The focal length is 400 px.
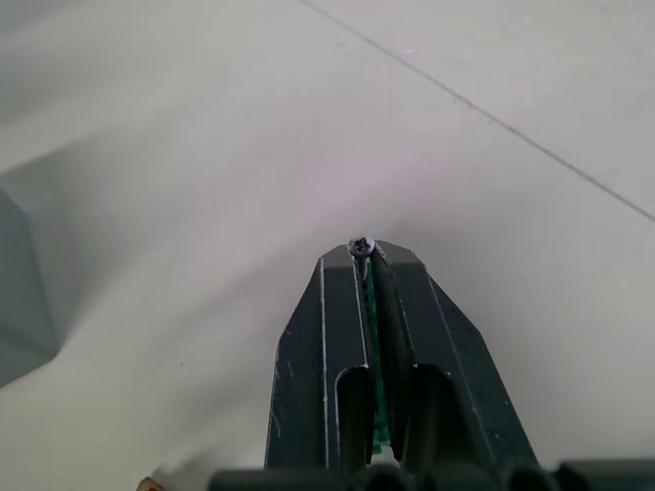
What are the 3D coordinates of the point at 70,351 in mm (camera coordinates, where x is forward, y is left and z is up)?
(130, 86, -36)

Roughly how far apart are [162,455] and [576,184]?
0.172m

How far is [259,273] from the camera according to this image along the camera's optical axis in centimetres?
14.1

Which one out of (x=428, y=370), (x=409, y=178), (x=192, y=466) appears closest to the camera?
(x=428, y=370)

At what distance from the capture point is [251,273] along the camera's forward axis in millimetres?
141

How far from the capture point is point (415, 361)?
0.061 m

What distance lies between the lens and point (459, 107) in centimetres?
18.9

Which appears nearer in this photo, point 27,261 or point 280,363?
point 280,363

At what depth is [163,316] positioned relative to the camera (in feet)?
0.440

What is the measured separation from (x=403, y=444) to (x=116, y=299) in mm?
115

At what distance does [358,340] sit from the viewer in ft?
0.209

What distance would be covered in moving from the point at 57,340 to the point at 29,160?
0.342 ft

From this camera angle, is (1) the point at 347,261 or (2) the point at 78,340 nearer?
(1) the point at 347,261

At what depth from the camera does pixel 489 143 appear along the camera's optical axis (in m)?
0.173

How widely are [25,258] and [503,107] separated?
20.9cm

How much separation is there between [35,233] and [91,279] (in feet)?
0.130

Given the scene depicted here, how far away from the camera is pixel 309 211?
156 mm

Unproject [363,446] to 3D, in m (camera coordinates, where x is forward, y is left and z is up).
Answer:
(0.063, -0.005, -0.032)

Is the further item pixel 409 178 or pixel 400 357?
pixel 409 178

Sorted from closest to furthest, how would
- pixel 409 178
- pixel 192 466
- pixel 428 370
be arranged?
pixel 428 370 → pixel 192 466 → pixel 409 178

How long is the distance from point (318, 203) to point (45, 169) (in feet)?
0.431

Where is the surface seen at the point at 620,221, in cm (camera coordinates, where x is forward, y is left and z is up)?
(14.5, -10.6, 0.8)

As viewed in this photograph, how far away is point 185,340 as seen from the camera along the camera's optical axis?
0.128 metres
